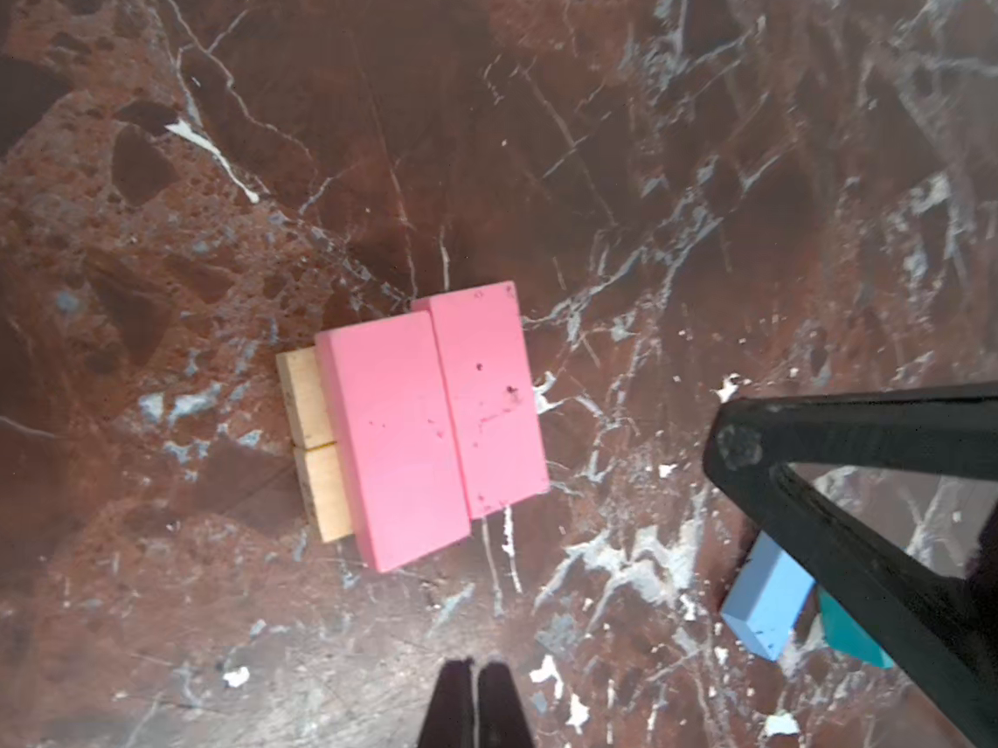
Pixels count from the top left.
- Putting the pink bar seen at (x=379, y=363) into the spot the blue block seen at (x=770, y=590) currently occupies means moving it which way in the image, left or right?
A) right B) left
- A)
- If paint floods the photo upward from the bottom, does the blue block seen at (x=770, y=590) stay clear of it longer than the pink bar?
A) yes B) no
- B)
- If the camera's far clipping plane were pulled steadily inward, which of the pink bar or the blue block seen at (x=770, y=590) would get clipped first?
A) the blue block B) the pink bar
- A)
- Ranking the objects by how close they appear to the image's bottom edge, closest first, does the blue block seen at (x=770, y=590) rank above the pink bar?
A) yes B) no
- A)
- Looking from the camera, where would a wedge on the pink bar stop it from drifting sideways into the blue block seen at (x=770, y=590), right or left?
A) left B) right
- B)
